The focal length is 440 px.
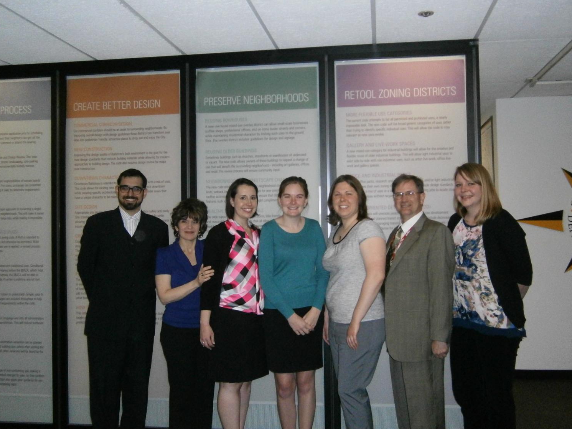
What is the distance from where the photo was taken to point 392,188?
2.66m

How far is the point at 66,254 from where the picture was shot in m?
3.47

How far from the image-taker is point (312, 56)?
3.33 m

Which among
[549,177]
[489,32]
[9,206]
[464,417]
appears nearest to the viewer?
[464,417]

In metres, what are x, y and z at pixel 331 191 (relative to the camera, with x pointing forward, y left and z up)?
(2.57, -0.26, 0.13)

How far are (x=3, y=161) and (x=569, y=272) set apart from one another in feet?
17.5

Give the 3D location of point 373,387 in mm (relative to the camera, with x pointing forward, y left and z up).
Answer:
(3209, -633, -1249)

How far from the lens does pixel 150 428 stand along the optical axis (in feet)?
11.0

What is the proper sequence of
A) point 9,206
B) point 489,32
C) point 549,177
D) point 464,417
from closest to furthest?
point 464,417, point 489,32, point 9,206, point 549,177

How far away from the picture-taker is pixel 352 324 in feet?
7.46

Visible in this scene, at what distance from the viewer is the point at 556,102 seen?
14.9 ft

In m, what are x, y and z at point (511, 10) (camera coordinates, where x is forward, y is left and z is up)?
(2.69, -1.38, 1.25)

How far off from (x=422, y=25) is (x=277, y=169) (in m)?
1.40

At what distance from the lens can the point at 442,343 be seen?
220 cm

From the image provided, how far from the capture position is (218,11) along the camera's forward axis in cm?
268

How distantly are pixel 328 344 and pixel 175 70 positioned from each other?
7.79ft

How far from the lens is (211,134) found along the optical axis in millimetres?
3401

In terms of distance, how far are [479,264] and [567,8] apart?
1.71m

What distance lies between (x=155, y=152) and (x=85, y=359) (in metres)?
1.68

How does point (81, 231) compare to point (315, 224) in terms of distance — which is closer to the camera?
point (315, 224)

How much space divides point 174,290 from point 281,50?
6.40 feet

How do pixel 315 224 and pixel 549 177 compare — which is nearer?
pixel 315 224

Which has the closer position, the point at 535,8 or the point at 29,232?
the point at 535,8
